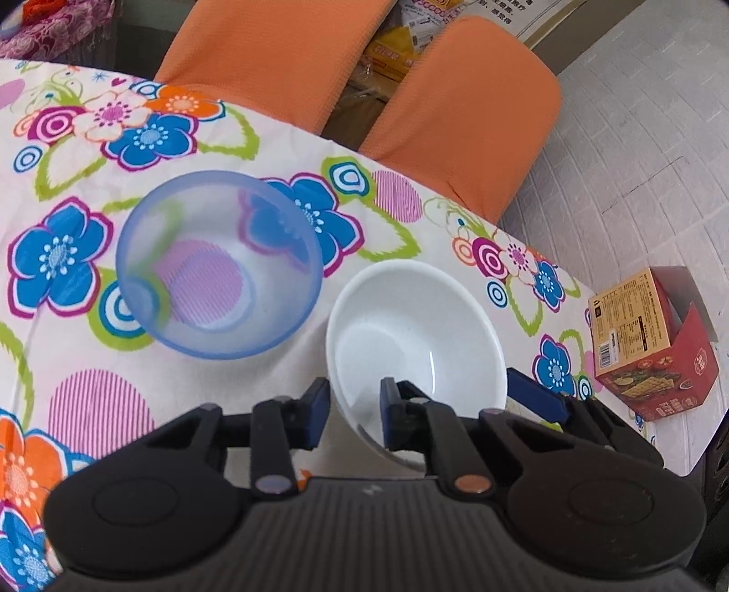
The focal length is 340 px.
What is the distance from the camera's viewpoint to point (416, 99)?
0.597m

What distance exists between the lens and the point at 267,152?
23.6cm

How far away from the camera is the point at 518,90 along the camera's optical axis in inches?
23.28

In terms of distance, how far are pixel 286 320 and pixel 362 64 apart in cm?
88.3

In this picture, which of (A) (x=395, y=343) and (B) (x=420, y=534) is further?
(A) (x=395, y=343)

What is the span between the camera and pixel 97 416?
0.384 feet

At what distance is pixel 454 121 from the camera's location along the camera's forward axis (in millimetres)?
638

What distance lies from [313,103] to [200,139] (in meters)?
0.425

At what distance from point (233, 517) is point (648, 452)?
0.681 ft

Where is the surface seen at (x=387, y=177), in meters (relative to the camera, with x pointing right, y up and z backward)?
(0.010, 0.115, -0.297)

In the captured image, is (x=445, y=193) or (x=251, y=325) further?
(x=445, y=193)

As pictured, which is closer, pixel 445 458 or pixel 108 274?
pixel 445 458

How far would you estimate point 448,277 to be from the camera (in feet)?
0.667

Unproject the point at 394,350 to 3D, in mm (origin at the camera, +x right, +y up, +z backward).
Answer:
(12, -31, -217)

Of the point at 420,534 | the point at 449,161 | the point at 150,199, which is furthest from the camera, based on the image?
the point at 449,161

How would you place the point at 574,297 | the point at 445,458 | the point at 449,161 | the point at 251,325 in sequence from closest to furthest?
the point at 445,458
the point at 251,325
the point at 574,297
the point at 449,161

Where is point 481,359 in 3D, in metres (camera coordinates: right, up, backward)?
(0.066, -0.035, -0.203)

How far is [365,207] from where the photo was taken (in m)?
0.263

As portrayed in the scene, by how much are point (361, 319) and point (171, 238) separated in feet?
0.418

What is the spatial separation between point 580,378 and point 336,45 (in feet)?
2.117

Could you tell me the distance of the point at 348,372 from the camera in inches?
7.66

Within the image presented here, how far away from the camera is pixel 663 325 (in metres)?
0.286

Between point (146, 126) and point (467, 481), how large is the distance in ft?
0.942
